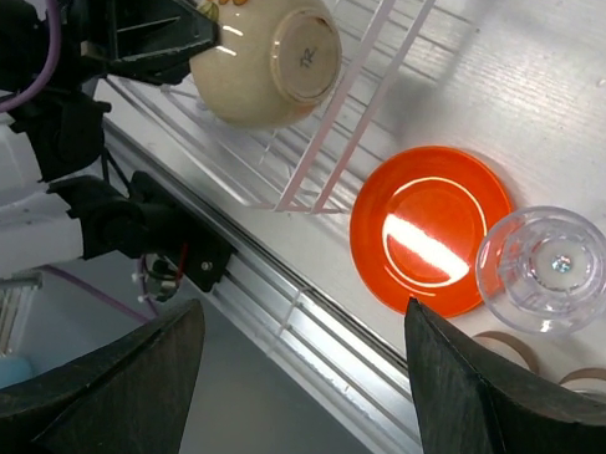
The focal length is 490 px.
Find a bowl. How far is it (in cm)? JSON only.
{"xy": [266, 47], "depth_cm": 31.7}
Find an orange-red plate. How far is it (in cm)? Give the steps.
Position in the image: (428, 228)
Edges: (396, 311), (456, 148)
Span in the image = sqrt((456 - 396)**2 + (311 - 148)**2) = 174 px
Real span ~ 15.3 cm
Depth = focal length * real span / span in the image = 490 * 15.3 / 174 = 43.1 cm
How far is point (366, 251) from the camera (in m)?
0.47
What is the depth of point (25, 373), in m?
0.85
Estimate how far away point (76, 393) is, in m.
0.08
